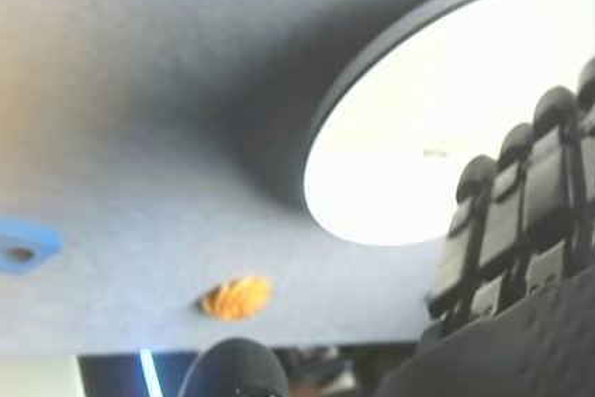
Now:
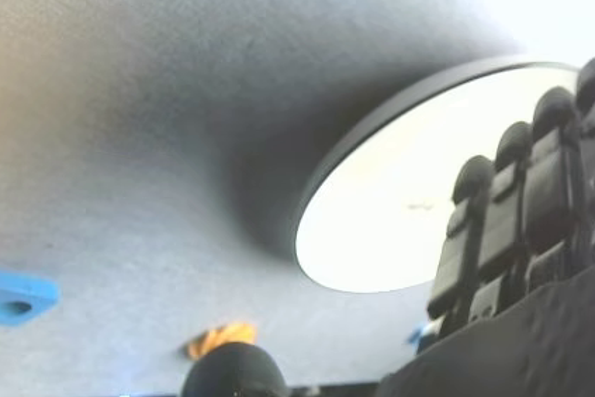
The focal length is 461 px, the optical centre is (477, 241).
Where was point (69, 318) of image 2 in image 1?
[76, 269]
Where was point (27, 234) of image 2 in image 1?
[21, 175]
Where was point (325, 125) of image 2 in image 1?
[331, 55]
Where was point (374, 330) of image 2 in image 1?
[390, 287]
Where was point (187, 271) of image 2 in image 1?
[194, 219]
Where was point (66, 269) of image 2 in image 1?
[67, 215]
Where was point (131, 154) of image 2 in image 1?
[123, 84]
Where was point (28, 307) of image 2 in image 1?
[31, 255]
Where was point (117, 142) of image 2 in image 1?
[106, 71]
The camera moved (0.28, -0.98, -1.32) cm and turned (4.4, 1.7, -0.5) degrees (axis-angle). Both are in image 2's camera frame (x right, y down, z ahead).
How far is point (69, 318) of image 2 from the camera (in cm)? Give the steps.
Same point in image 1: (76, 269)
Lens distortion: small
Corrected for the turn = (76, 269) rotated by (-4.4, -1.7, 0.5) degrees = (48, 302)
Parallax in x = 48 − 69 = -21 px
Pixels from centre = 48 − 477 = -429 px
Depth = (focal length × move right − pixels from centre × move ahead) ÷ parallax = (461 × 0.28 − (-429) × (-1.32)) ÷ (-21) = (129.08 − 566.28) ÷ (-21) = -437.2 ÷ (-21) = 20.8 cm
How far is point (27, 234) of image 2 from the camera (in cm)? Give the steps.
Same point in image 1: (21, 175)
Lens distortion: too large to triangulate
Depth ≈ 16.6 cm
